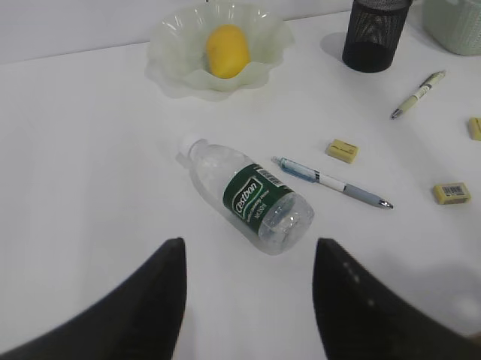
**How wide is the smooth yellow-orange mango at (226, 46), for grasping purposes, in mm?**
61 mm.

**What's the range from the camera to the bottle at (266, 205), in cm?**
35.5 cm.

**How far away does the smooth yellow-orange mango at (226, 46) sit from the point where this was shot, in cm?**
53.7 cm.

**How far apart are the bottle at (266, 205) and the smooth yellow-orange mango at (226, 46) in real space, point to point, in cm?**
28.3 cm.

